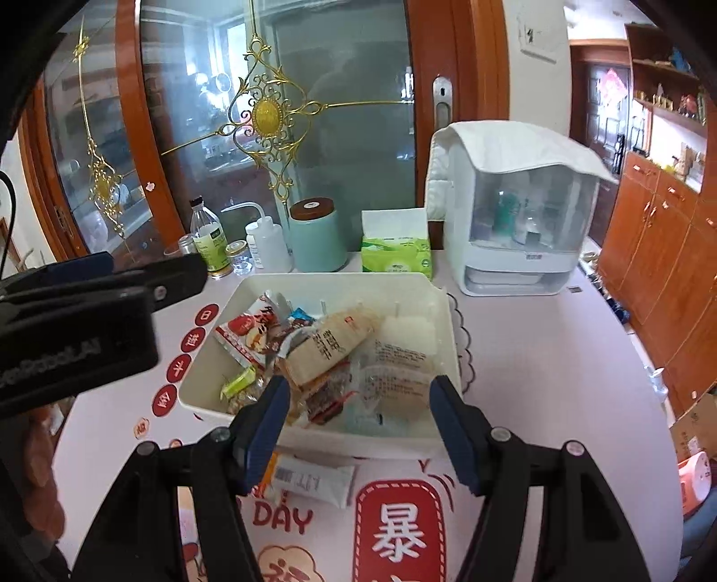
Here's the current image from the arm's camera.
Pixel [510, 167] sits 28.3 cm from the camera.
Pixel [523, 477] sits 5.4 cm from the camera.
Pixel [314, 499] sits 24.7 cm from the camera.
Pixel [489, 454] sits 6.8 cm from the camera.
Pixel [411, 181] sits 53.4 cm from the camera.
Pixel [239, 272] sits 58.5 cm from the camera.
